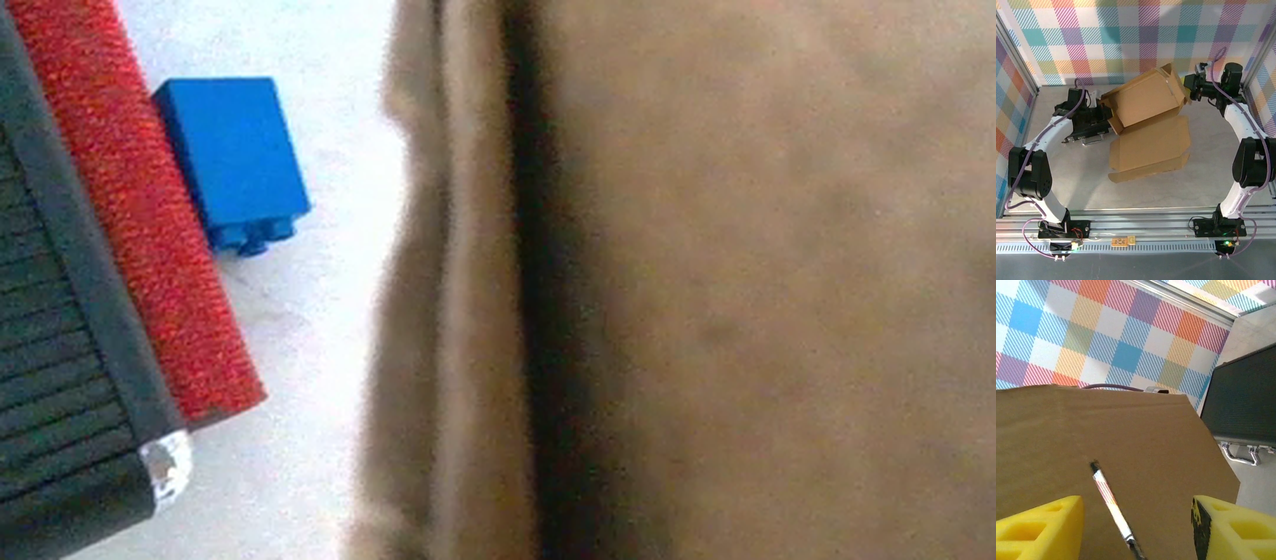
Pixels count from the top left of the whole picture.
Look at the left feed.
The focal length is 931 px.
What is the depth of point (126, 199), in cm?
21.3
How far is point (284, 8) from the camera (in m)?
0.297
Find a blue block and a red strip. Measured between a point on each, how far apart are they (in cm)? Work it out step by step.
Blue block: at (234, 156), depth ~ 24.2 cm
Red strip: at (105, 156), depth ~ 21.1 cm
Gap in the image plane ~ 2.3 cm
Depth gap = 24.2 - 21.1 = 3.1 cm
Distance = sqrt(gap in the image plane**2 + depth gap**2) = sqrt(2.3**2 + 3.1**2) = 3.9 cm
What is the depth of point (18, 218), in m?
0.172
